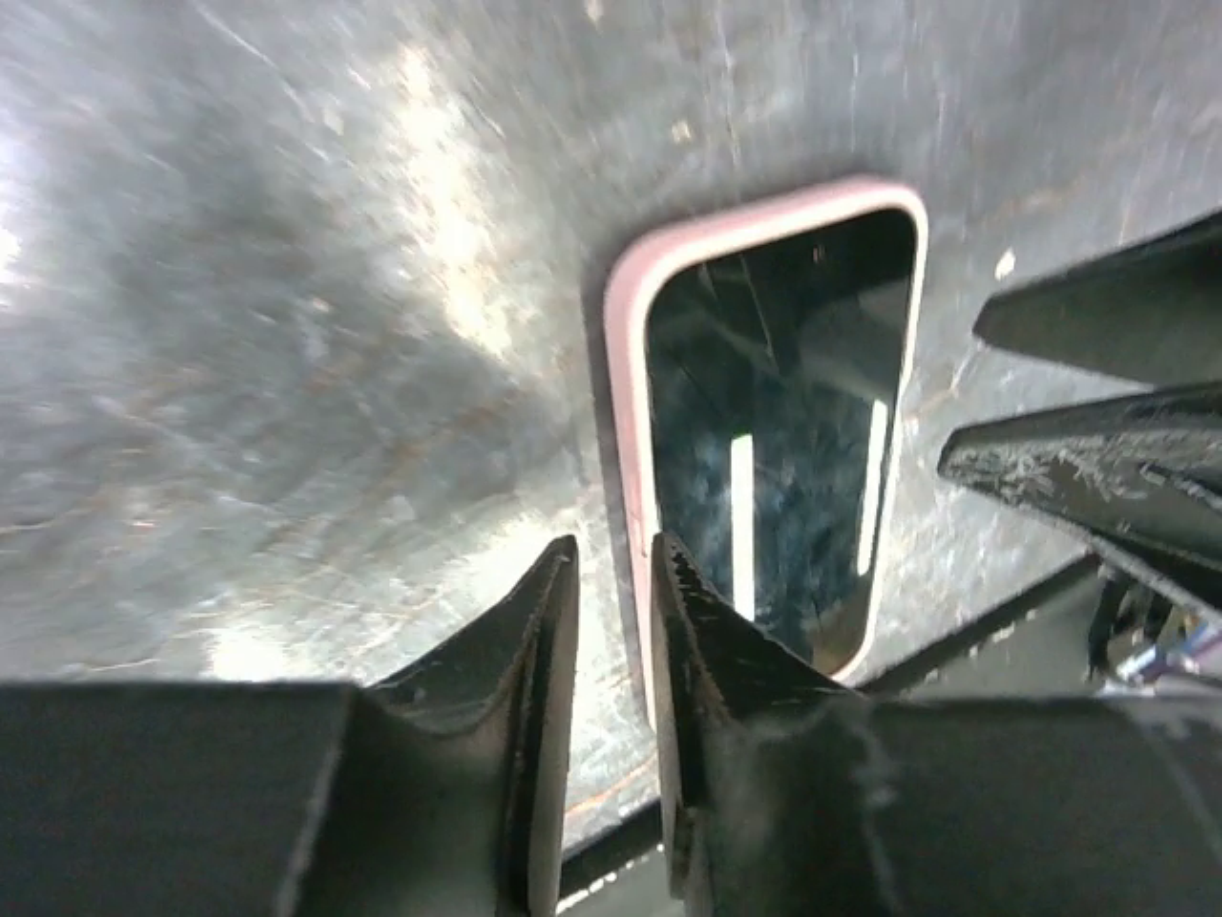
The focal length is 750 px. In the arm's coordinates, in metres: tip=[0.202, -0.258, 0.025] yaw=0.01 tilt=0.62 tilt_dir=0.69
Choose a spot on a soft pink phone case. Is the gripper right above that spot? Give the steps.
Soft pink phone case: at (690, 243)
Where the gripper would land: (570, 509)
Offset right in the picture: about 0.020 m
Offset up in the picture: about 0.058 m
Picture right, in the arm's axes = (cos(yaw), sin(yaw)) = (cos(0.01), sin(0.01)) = (1.000, 0.010)
Picture up, in the arm's axes = (-sin(yaw), cos(yaw)) = (-0.010, 1.000)
Move = offset right * picture right + offset up * picture up = 0.020 * (1.000, 0.010) + 0.058 * (-0.010, 1.000) = (0.019, 0.058) m
Goal = tip + move = (0.202, -0.258) + (0.019, 0.058) = (0.221, -0.200) m
Distance to move = sqrt(0.019^2 + 0.058^2) = 0.061 m
Lined up (within 0.02 m)? 0.061 >= 0.02, so no
